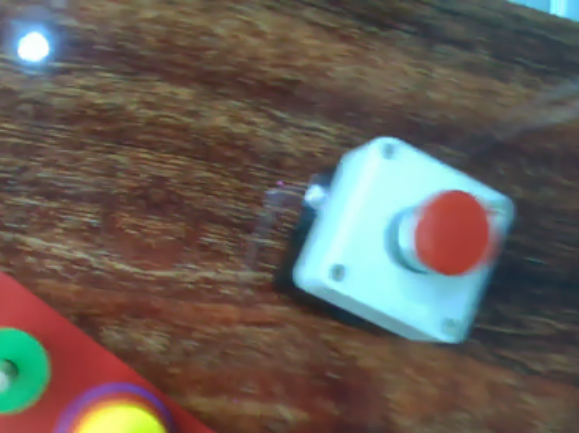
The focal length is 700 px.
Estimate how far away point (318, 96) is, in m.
0.36
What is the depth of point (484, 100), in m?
0.39
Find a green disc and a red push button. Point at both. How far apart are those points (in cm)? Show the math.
Green disc: pixel (2, 354), depth: about 27.9 cm
Red push button: pixel (454, 236), depth: about 27.2 cm
Gap across the image: about 18.2 cm
Depth gap = 27.9 - 27.2 = 0.7 cm
Distance = sqrt(gap across the image^2 + depth gap^2) = sqrt(18.2^2 + 0.7^2) = 18.2 cm
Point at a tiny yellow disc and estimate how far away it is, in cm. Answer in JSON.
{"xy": [121, 422], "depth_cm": 29.3}
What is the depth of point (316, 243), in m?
0.31
